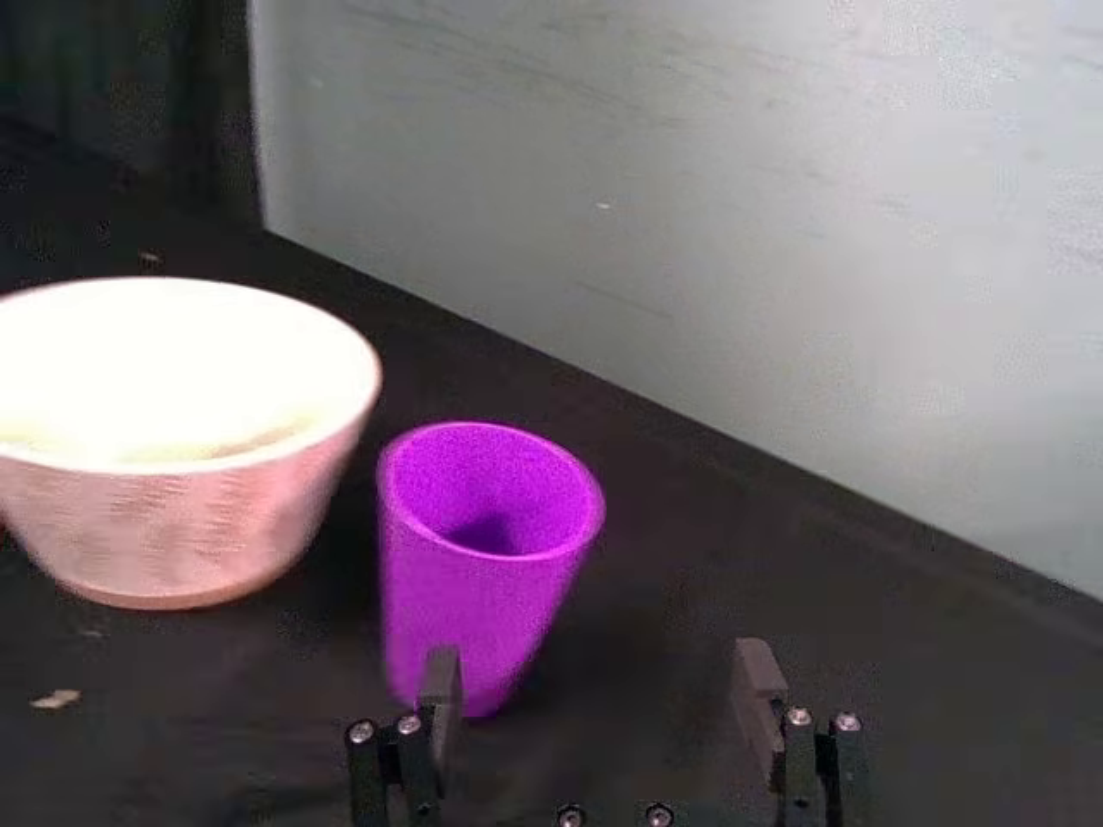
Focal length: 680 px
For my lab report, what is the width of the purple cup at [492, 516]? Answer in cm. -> I'd say 5.7cm.
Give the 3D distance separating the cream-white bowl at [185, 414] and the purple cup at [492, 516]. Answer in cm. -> 15.1cm
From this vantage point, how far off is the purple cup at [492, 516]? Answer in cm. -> Around 24.1cm.
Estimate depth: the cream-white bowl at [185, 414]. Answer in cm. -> Depth: 29.2cm.
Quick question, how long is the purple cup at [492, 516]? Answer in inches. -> Estimated 4.0in.
